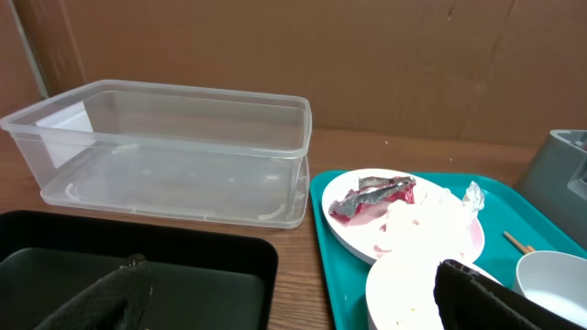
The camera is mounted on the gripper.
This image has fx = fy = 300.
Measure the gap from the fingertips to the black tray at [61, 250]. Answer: about 30.9 centimetres
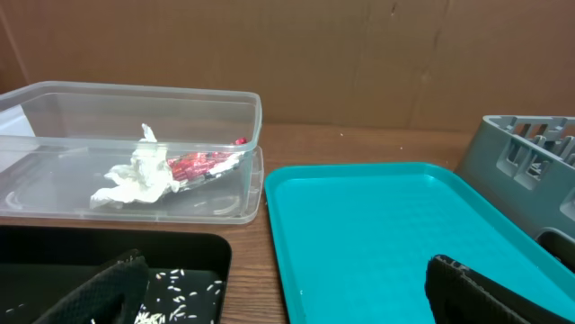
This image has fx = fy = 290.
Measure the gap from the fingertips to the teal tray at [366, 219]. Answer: about 29.5 centimetres
